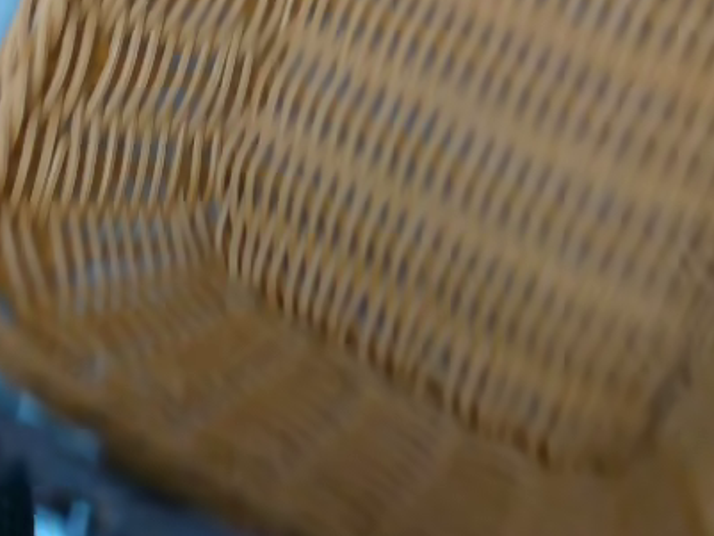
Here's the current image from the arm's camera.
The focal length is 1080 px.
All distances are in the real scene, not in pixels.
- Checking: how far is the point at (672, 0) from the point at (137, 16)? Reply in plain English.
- Straight-line distance, the point at (672, 0) to the point at (137, 16): 11.4 cm.
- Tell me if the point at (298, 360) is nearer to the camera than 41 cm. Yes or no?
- yes
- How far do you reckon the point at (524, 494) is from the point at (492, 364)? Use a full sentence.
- From the point at (524, 494) to the point at (492, 364) it is 3.0 cm.
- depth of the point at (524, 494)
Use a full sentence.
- Looking through the camera, the point at (524, 494) is about 22.9 cm away.
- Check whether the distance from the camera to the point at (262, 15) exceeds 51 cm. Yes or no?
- no
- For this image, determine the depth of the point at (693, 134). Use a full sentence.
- The camera is separated from the point at (693, 134) by 22.7 cm.
